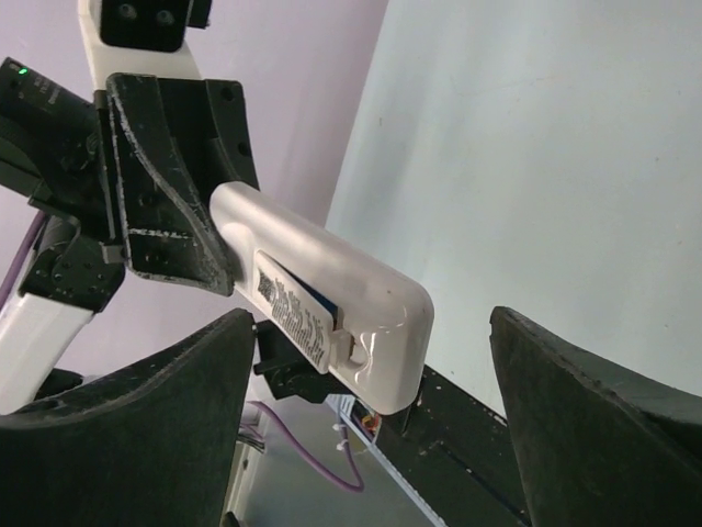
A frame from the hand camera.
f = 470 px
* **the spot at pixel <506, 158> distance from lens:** 46 cm
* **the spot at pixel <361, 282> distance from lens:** 15 cm
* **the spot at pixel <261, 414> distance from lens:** 86 cm
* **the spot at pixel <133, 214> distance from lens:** 24 cm
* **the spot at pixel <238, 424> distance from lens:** 13 cm
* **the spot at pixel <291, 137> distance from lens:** 81 cm
